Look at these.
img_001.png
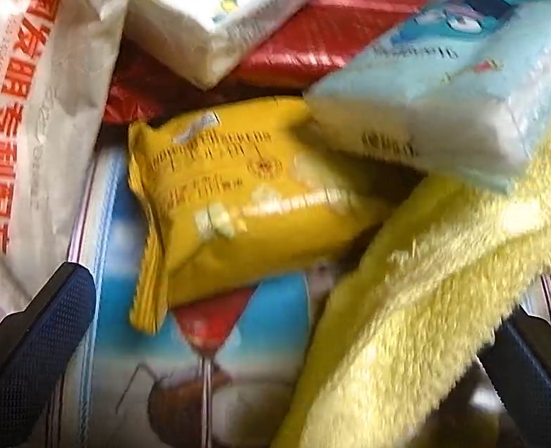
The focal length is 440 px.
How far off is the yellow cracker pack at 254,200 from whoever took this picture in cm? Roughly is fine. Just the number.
9
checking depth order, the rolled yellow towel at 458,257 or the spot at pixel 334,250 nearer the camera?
rolled yellow towel at 458,257
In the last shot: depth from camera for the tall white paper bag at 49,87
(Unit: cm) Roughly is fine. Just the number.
10
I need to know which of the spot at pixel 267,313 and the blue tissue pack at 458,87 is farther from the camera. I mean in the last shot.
spot at pixel 267,313
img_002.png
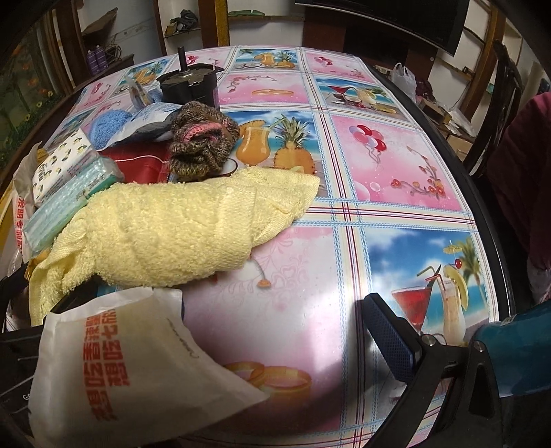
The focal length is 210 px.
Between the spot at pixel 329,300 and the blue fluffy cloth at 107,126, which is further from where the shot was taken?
blue fluffy cloth at 107,126
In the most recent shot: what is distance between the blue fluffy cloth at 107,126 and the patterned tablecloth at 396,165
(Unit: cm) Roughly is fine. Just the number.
29
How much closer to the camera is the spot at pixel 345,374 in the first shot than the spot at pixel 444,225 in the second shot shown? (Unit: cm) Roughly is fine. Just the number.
6
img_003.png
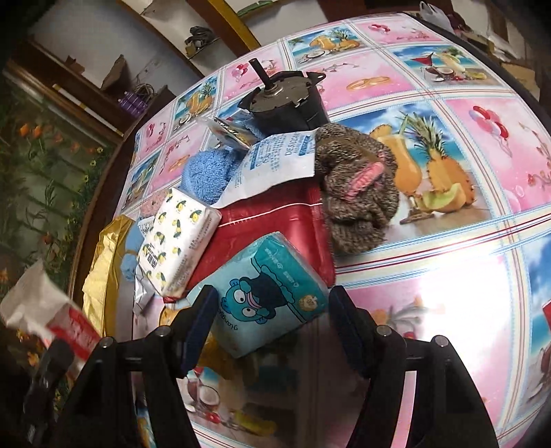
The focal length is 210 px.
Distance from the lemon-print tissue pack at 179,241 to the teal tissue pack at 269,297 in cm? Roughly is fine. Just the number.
7
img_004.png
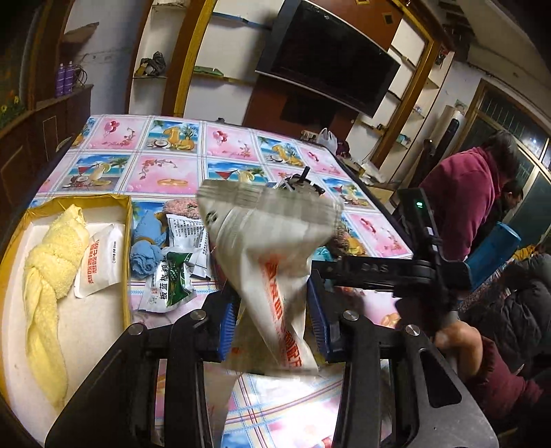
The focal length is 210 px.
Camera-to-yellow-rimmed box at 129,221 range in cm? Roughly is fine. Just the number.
19
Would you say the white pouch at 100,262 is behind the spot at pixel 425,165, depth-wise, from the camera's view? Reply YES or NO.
NO
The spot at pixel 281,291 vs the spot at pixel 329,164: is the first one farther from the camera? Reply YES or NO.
NO
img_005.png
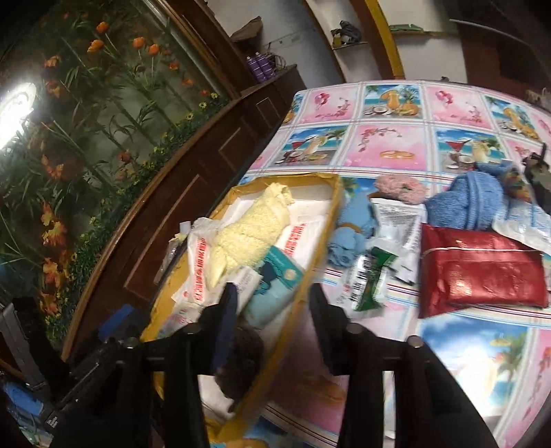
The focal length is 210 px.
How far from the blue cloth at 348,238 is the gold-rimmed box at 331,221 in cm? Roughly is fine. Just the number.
2
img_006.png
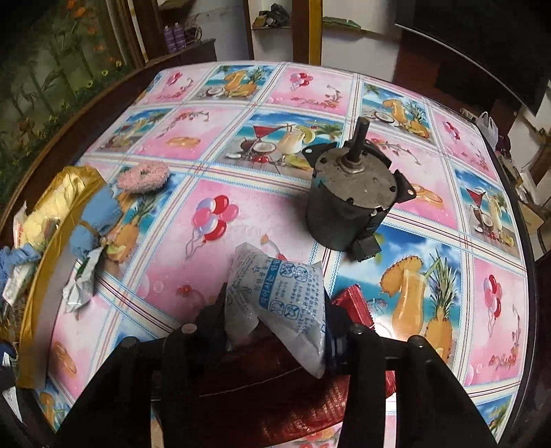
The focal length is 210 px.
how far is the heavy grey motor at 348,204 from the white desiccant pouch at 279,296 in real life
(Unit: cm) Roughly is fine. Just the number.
6
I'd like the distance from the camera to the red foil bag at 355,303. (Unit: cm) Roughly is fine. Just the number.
12
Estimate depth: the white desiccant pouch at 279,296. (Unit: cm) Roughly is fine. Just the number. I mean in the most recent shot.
8
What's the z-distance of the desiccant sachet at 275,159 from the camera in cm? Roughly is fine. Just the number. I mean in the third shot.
12
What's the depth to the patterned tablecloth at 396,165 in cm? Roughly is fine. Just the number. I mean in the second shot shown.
17
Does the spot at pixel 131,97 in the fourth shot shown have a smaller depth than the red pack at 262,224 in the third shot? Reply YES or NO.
NO
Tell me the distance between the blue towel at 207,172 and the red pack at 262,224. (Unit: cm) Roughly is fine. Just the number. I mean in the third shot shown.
8
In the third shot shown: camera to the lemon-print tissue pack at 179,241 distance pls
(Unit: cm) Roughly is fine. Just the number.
14
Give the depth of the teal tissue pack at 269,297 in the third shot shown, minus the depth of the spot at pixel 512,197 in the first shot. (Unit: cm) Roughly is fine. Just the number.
3
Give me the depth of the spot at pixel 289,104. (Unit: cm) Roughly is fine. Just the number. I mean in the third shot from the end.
153
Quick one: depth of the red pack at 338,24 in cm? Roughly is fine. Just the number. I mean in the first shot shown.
13
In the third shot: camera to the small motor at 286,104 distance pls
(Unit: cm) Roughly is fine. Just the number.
13
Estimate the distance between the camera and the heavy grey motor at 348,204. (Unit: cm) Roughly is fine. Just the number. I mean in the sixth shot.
11
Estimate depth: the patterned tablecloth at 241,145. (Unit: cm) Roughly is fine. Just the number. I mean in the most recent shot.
22
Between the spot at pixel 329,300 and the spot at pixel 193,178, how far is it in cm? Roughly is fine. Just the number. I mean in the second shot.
12
